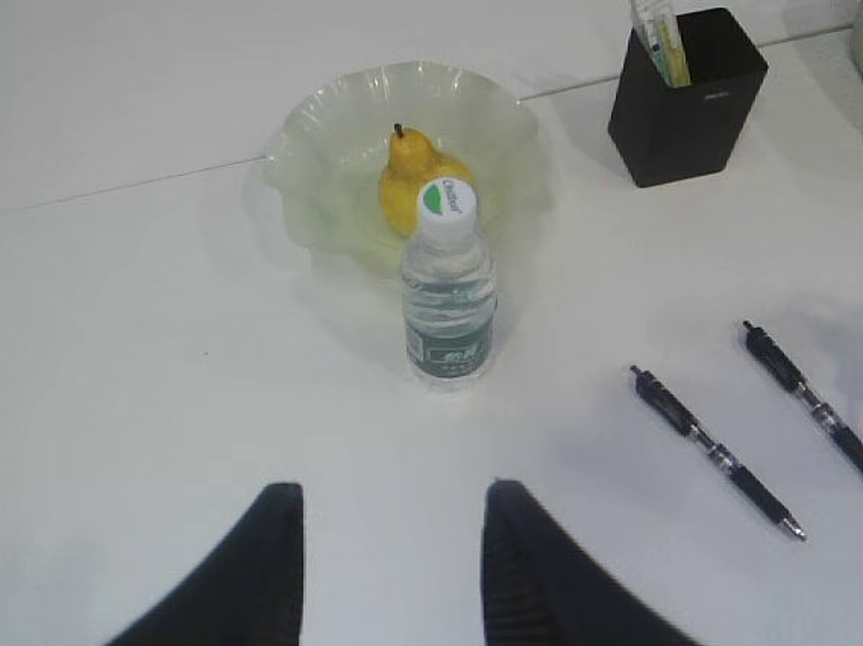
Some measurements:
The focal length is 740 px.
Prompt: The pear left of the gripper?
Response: no

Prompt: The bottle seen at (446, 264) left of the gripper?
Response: no

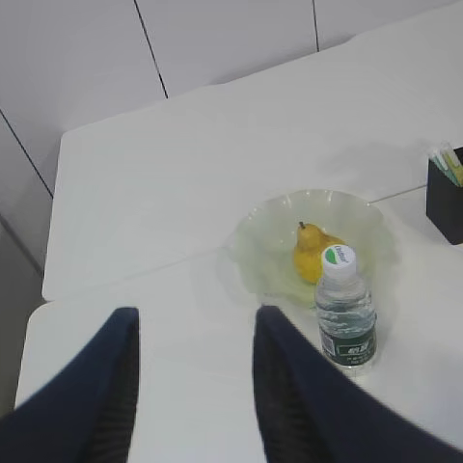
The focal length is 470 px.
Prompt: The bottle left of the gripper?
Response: no

